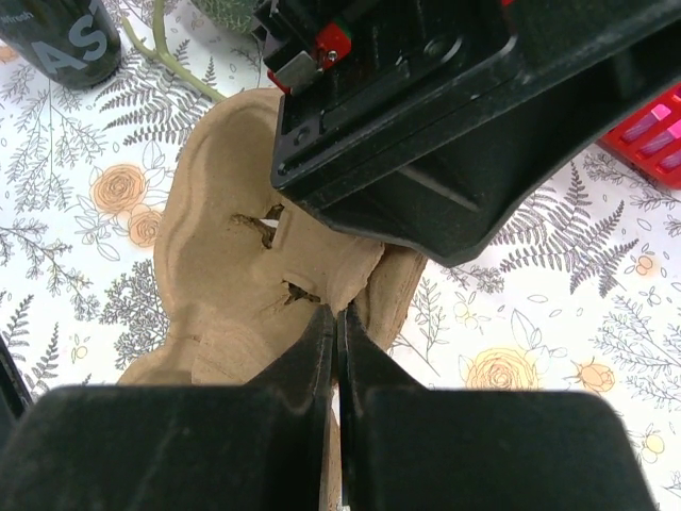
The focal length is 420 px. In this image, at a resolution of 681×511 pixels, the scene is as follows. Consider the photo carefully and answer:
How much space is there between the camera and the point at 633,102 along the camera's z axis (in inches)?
2.84

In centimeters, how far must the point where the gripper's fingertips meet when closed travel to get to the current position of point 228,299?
5.8

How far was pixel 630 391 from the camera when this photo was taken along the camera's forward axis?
0.799 ft

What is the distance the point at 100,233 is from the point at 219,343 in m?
0.178

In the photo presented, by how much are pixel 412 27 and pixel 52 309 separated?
0.295m

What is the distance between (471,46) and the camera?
63 mm

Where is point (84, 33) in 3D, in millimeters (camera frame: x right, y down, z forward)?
(-178, -157, 287)

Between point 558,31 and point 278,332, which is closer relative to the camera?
point 558,31

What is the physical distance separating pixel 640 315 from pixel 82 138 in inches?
16.06

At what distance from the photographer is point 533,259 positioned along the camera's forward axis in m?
0.271

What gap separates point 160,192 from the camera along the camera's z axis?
29.9 centimetres

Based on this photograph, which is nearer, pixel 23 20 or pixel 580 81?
pixel 580 81

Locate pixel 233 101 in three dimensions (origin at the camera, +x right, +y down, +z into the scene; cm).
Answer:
(-4.2, -6.2, 16.3)

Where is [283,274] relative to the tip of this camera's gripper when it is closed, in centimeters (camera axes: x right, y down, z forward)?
(-2.4, -1.3, 4.0)

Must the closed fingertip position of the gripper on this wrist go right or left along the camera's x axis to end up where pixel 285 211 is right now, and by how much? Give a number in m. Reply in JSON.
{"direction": "left", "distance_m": 0.023}

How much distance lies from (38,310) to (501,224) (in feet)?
0.967

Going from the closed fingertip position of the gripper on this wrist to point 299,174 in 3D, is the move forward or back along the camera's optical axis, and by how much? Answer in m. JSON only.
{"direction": "back", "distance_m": 0.070}

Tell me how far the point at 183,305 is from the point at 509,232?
208 mm

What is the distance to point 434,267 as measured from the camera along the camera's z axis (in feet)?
0.893

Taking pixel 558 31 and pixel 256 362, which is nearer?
pixel 558 31

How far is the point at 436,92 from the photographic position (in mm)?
64

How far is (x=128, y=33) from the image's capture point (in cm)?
34.2

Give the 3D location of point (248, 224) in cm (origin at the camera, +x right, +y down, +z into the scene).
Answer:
(-4.2, -1.6, 18.8)

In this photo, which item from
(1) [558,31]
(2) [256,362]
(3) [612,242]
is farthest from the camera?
(3) [612,242]

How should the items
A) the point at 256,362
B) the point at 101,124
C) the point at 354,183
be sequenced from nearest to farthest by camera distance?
the point at 354,183 → the point at 256,362 → the point at 101,124

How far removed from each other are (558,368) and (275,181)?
0.768ft

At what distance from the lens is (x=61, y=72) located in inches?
11.98
